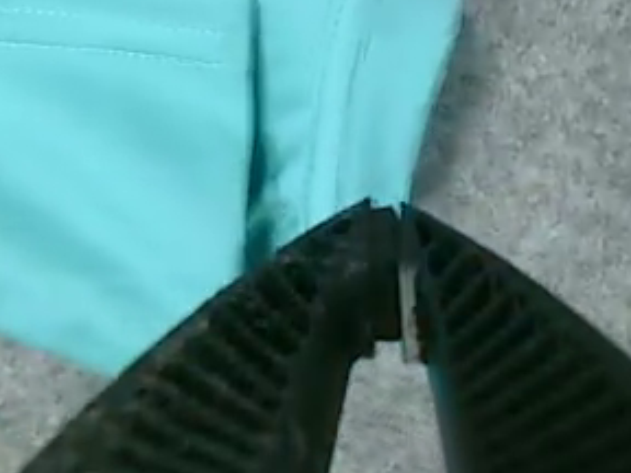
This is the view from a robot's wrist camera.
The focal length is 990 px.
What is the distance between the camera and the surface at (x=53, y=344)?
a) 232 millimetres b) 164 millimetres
a) 232 millimetres
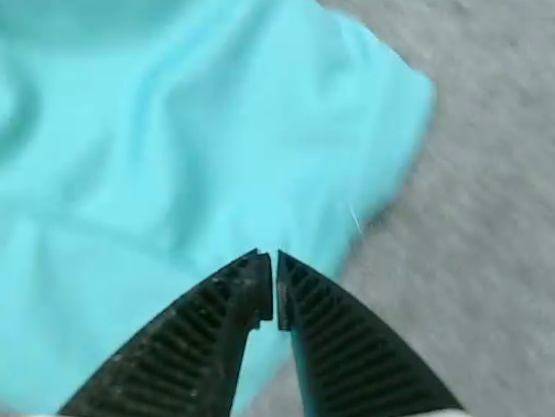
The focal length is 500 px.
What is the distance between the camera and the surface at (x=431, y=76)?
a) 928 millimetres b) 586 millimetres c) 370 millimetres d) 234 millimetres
d) 234 millimetres
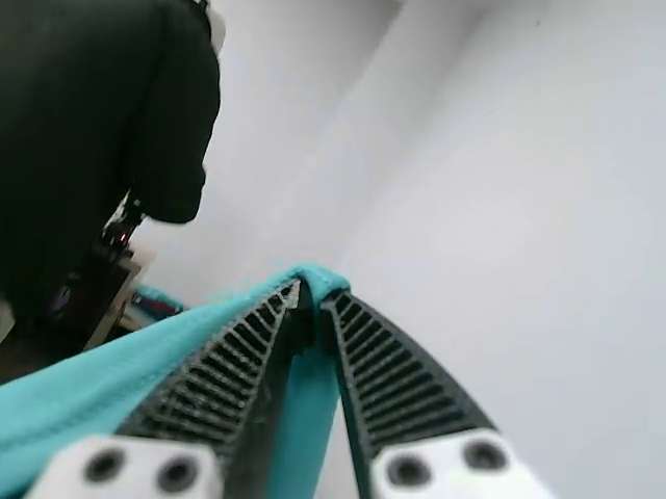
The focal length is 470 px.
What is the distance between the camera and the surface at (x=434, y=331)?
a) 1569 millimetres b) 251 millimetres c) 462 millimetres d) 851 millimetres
d) 851 millimetres
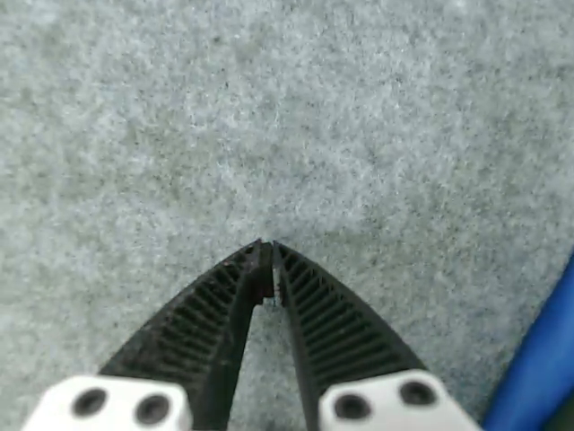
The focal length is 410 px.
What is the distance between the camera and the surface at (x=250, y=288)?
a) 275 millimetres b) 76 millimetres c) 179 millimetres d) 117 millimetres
d) 117 millimetres
